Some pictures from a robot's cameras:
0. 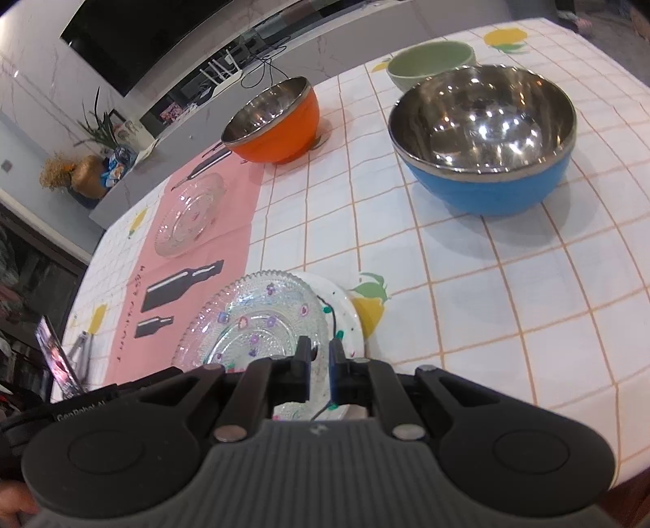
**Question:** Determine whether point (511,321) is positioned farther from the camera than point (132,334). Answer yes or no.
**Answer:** no

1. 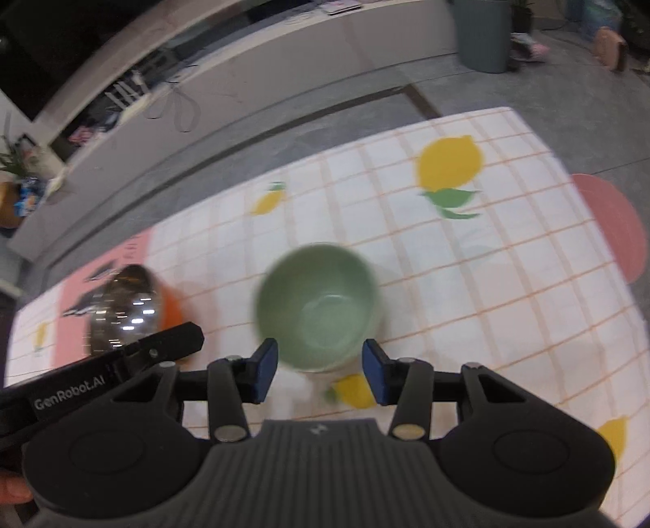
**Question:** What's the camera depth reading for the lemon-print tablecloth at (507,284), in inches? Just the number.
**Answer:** 8.8

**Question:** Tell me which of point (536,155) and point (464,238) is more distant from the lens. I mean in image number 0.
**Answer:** point (464,238)

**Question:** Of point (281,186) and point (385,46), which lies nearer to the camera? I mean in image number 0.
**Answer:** point (281,186)

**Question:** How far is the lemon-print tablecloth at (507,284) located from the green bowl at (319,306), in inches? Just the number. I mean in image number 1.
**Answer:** 6.5

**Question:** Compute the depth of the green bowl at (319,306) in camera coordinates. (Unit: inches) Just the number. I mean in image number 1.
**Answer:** 10.1

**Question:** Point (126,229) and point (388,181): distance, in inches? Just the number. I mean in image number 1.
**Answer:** 51.5

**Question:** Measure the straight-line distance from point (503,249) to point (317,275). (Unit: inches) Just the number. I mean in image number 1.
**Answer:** 6.6

